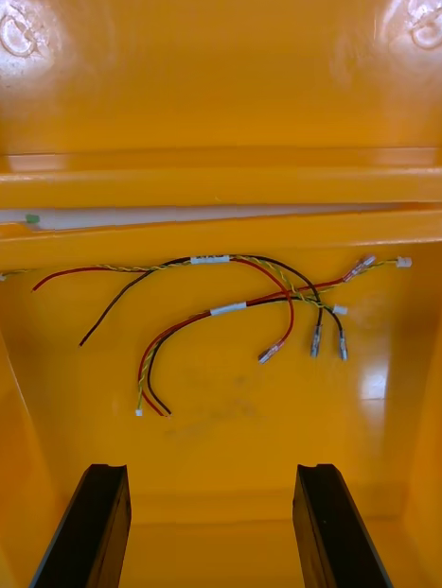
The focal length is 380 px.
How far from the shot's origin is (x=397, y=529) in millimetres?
326

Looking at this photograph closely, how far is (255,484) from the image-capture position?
31.4 centimetres

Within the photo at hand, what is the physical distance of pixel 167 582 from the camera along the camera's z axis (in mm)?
295

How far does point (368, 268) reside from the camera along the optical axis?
235 mm

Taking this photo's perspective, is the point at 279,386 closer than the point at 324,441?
Yes

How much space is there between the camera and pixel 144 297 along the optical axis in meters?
0.243

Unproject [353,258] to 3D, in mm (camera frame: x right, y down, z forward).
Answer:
(83, -22, 234)

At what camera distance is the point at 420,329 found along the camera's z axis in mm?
257

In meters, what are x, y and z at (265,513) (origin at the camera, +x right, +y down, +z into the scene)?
(0.040, 0.196, 0.330)

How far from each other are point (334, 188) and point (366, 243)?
2.8 cm

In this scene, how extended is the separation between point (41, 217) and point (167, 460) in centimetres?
22.2

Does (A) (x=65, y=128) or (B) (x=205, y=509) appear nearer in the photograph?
(A) (x=65, y=128)

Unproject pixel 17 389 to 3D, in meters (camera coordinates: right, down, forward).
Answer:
(-0.150, 0.071, 0.271)

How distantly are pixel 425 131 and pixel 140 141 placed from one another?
15.8 centimetres

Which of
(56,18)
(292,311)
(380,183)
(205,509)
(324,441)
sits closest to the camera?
(380,183)

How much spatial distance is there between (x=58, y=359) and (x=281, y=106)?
0.714ft

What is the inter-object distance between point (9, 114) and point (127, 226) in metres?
0.107

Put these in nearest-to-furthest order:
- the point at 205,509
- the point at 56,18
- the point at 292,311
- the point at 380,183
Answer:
the point at 380,183
the point at 56,18
the point at 292,311
the point at 205,509

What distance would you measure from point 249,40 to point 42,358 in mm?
236

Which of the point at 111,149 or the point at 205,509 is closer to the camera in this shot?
the point at 111,149

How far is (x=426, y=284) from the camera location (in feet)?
0.798

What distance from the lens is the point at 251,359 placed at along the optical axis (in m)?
0.263

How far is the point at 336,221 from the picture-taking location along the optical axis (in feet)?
0.527
